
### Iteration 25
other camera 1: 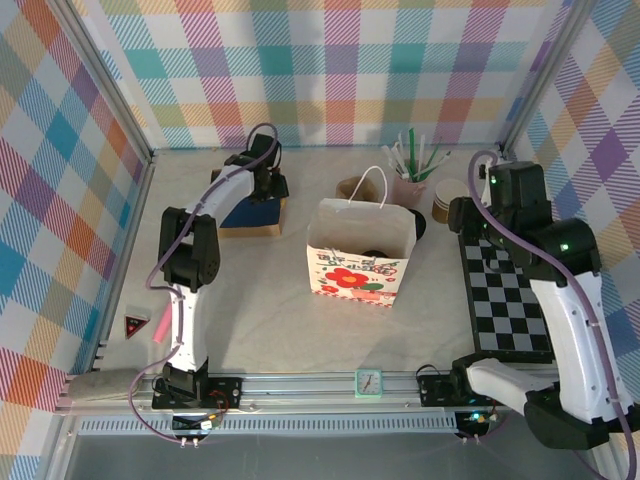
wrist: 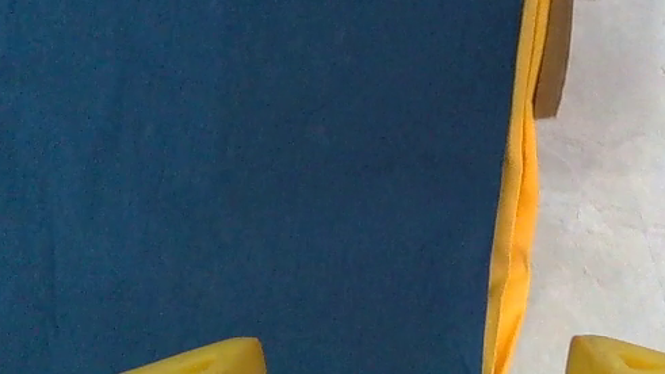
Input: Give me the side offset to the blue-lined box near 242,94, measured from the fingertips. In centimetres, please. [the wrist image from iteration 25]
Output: Left: 3.9 cm.

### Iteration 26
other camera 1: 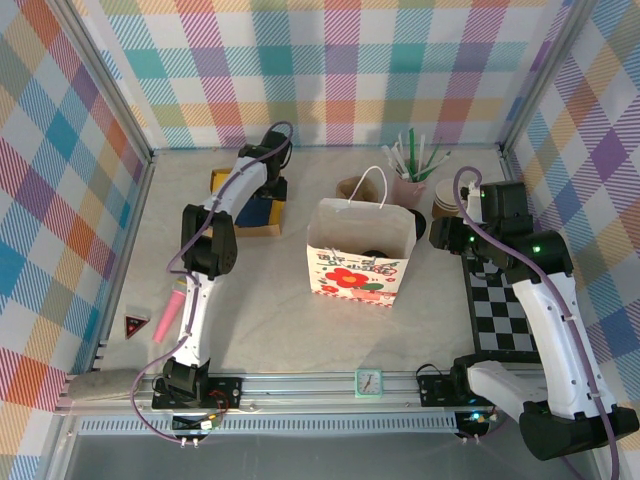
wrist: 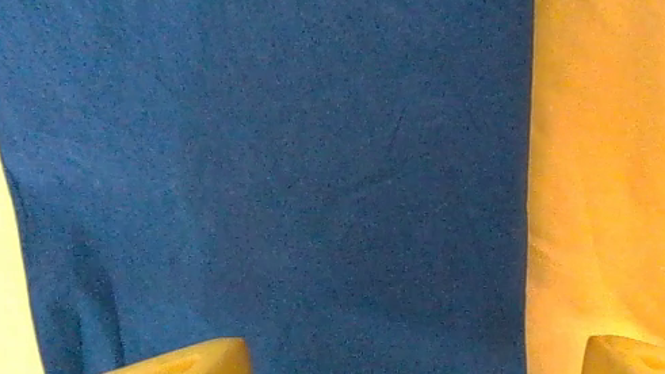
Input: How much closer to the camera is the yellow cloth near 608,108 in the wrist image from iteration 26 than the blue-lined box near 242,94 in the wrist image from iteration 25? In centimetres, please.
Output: 3.1 cm.
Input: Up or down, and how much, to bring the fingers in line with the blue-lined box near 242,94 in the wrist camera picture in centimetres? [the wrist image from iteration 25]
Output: Up: 3.4 cm.
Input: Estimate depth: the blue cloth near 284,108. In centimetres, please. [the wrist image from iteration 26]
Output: Approximately 10.4 cm.
